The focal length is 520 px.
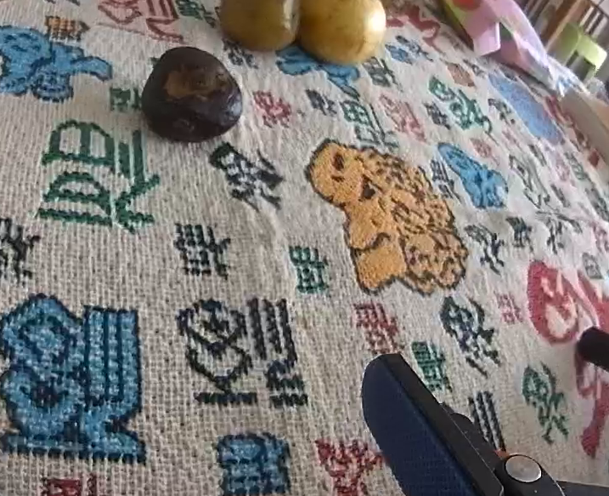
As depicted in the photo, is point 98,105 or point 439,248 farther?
point 439,248

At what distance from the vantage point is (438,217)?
0.268 metres

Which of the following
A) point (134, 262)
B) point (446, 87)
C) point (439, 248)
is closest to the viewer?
point (134, 262)

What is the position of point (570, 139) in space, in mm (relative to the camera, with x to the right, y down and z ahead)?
(281, -101, 483)

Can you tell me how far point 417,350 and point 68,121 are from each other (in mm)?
165

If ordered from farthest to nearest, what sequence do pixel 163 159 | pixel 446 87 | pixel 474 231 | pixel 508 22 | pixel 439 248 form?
pixel 508 22, pixel 446 87, pixel 474 231, pixel 439 248, pixel 163 159

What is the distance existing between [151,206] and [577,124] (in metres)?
0.537

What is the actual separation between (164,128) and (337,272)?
9.0 centimetres

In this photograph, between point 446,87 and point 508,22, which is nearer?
point 446,87

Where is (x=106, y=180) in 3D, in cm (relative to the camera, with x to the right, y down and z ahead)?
(-7.1, -2.4, 17.8)

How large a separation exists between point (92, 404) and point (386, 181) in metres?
0.182

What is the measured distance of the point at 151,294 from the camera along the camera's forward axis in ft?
0.526

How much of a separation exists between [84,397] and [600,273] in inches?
13.51

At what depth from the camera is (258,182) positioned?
21.8cm

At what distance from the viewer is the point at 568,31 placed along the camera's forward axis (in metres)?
1.751

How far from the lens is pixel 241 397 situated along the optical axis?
0.154m

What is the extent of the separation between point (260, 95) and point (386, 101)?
97mm

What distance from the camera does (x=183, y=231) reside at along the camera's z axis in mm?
182

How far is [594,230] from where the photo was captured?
362mm

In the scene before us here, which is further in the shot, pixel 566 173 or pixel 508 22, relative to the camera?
pixel 508 22

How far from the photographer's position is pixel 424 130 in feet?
1.060

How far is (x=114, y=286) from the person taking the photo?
155mm

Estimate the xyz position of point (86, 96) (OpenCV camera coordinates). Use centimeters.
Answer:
(-9.0, -6.4, 20.0)
